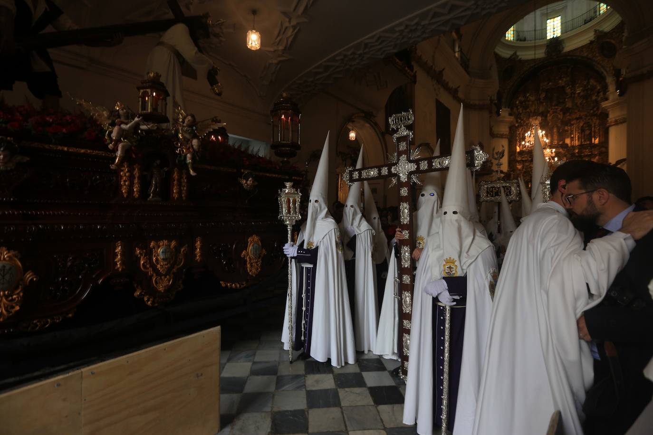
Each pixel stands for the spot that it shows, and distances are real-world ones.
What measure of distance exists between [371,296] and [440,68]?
14.1 m

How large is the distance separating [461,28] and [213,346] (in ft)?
66.6

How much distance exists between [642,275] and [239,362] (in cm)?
375

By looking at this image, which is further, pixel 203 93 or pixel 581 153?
pixel 581 153

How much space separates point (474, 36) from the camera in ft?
56.4

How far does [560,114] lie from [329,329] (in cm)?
2471

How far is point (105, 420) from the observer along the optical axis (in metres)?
1.76

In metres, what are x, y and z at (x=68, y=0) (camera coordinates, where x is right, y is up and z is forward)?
(-3.74, 3.14, 4.38)

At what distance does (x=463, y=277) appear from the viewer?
2.36 meters

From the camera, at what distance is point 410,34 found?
6086 millimetres

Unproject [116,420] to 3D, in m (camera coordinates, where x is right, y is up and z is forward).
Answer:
(-1.25, -1.21, 1.80)

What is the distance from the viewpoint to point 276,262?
182 inches

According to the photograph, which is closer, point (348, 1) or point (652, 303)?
point (652, 303)

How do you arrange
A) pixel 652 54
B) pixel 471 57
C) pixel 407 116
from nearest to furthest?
pixel 407 116 < pixel 652 54 < pixel 471 57

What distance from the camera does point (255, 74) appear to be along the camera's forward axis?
7.30 m

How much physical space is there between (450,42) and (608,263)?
57.8 feet

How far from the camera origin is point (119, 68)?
17.6 feet

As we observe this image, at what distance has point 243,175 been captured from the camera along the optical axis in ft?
13.9

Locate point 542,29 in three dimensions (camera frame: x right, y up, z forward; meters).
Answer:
(15.45, 13.47, 21.61)

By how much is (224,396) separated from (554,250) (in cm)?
306

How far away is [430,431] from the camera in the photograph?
2373mm

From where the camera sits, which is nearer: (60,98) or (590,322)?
(590,322)

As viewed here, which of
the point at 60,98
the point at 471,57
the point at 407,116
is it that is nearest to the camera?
the point at 407,116
